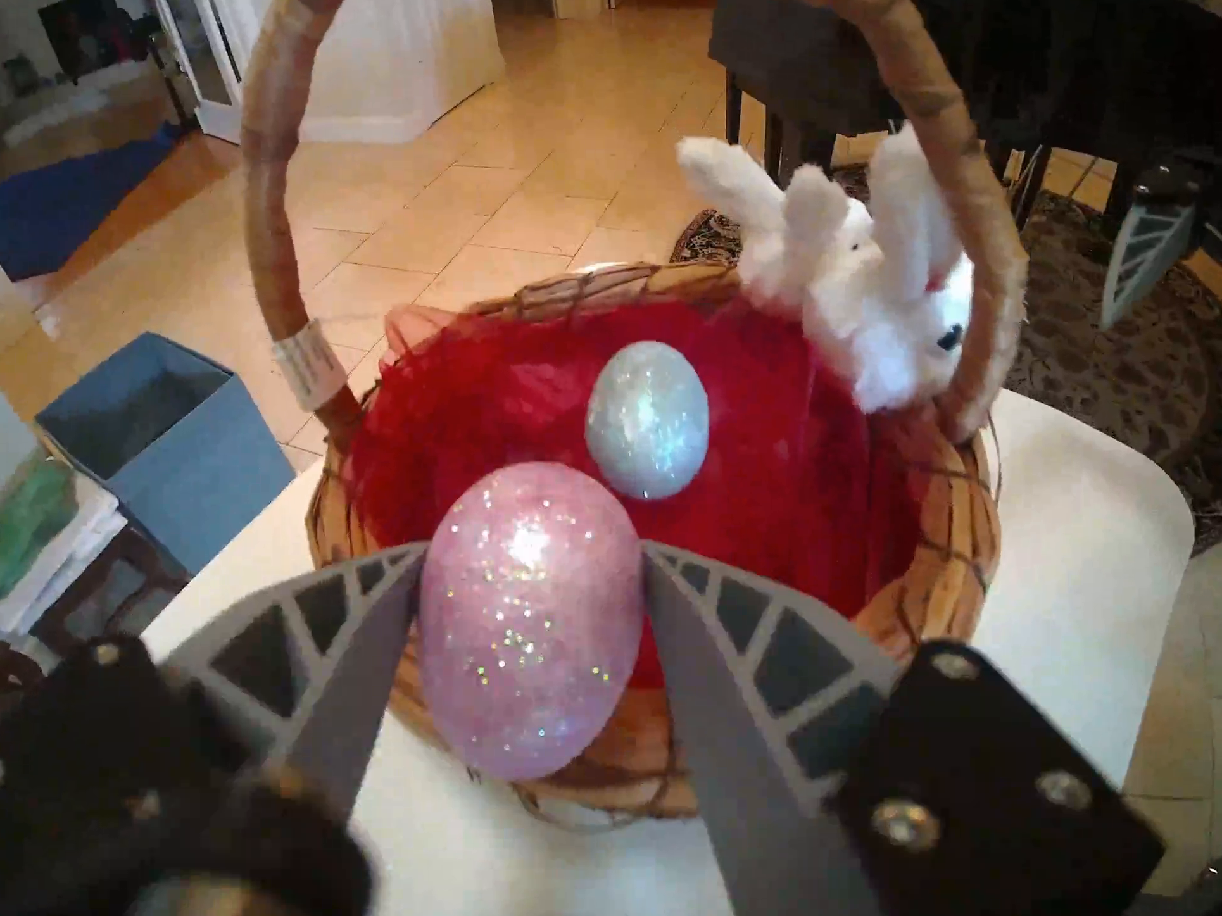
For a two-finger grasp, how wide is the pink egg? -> Around 1.7 in across.
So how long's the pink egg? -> Looks like 2.4 in.
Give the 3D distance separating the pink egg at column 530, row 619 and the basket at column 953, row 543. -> Best guess: 5.6 in.
